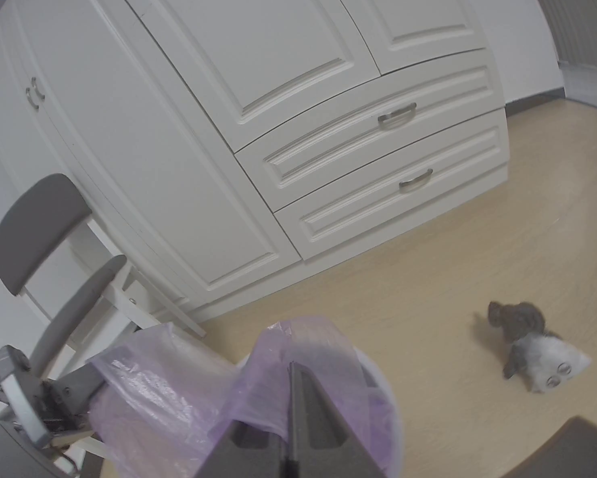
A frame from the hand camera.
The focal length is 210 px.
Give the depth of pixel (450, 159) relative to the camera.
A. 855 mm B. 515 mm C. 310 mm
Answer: B
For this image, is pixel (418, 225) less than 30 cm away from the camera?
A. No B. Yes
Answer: A
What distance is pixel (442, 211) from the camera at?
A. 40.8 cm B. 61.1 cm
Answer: B
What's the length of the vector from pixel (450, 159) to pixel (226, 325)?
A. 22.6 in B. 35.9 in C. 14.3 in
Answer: B
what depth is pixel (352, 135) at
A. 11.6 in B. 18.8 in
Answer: B
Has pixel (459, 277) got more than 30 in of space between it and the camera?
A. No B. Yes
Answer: A
